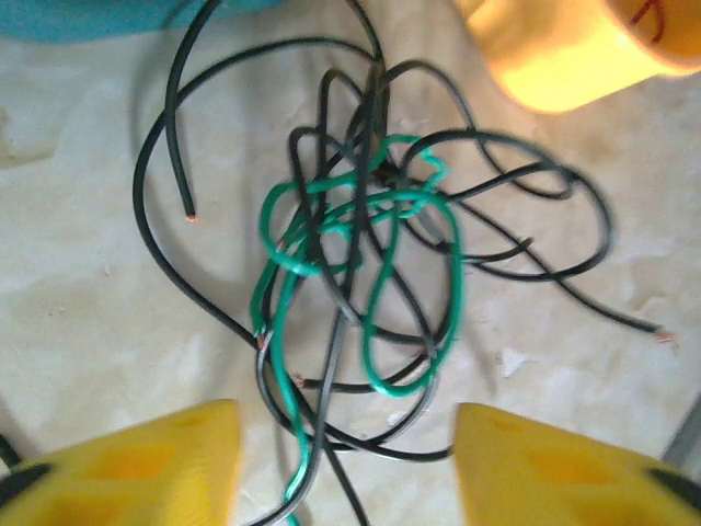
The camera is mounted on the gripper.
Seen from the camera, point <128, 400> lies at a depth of 13 cm.
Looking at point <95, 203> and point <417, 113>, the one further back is point <417, 113>.
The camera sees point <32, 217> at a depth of 13 cm.
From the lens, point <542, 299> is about 21 cm away.
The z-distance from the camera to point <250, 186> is 16 cm.
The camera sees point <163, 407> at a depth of 14 cm.
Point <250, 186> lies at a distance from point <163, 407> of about 8 cm.
